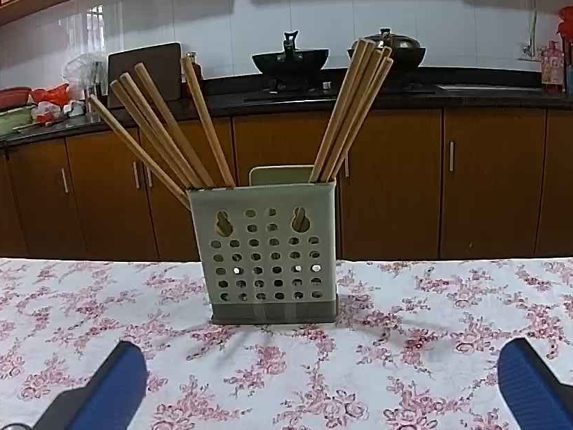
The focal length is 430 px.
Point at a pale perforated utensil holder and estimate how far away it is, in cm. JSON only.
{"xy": [269, 233], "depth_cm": 38.5}
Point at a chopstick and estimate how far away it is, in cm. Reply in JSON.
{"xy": [361, 51], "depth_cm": 29.3}
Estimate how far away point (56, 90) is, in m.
1.94
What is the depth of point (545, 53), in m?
1.78
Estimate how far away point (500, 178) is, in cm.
152.4
